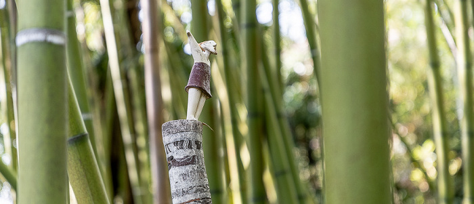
- Report the depth value at the carved wooden figure at (199, 76). Measure in m. Roughly is fine.
- 1.5 meters
- Say the depth of point (181, 137). Measure in m. Roughly is fine.
- 1.4 meters
- Along the viewing direction, how far away is point (374, 79) (m)? Roughly is fine.
- 1.3 meters
- Quick one: depth of point (332, 140) (m)? Roughly is fine.
- 1.3 meters
- Is point (55, 12) less than 0.6 meters from the camera?
- no
- Could you work out the distance between point (181, 137) and point (55, 12) (m)? Roughly is fine.
- 0.3 meters
